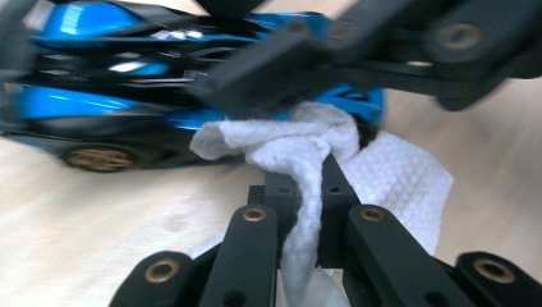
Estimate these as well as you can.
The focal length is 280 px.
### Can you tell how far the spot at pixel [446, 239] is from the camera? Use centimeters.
about 11.9 centimeters

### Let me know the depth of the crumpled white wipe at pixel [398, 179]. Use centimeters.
about 9.8 centimeters

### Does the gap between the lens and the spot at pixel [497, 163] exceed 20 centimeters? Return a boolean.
false

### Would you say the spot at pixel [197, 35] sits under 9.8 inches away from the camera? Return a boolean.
true

